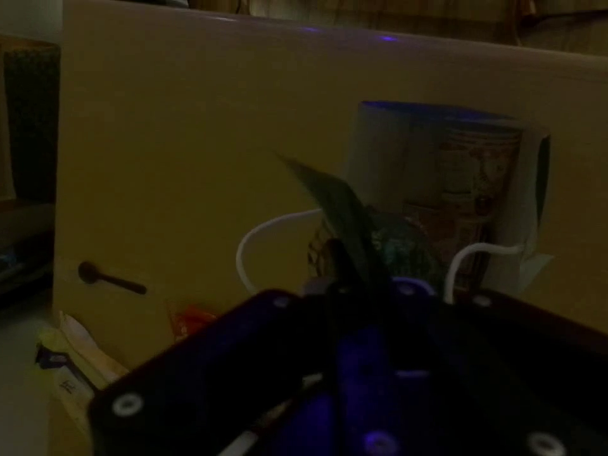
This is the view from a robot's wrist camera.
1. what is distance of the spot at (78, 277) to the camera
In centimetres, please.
76.3 cm, roughly.
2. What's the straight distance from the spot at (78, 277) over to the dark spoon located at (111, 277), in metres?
About 0.073 m apart.
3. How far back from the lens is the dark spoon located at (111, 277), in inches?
It's 29.1 in away.
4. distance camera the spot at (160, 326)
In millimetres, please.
About 726 mm.
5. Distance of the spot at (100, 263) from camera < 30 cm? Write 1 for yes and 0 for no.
0
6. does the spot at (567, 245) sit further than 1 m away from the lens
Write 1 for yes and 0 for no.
0
